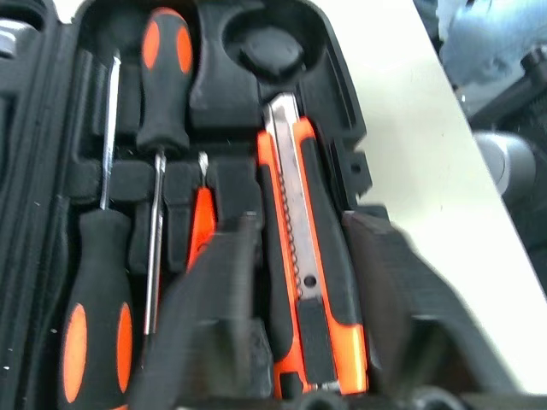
From the lens, pixel <114, 102> is about 17.0 cm away.
The camera sees pixel <173, 81> at a depth of 17.0 cm.
In this photo, of pixel <267, 145> and pixel <118, 298>, the more distant one is pixel <267, 145>.
The camera sees pixel <416, 127> at a depth of 20.7 cm.
Relative to the camera, pixel <502, 295> sits at a depth of 17.0 cm.
Pixel <66, 29> lies at roughly 17.0 cm from the camera.
Between pixel <66, 29> and pixel <416, 127>, the distance is 20.1 cm.
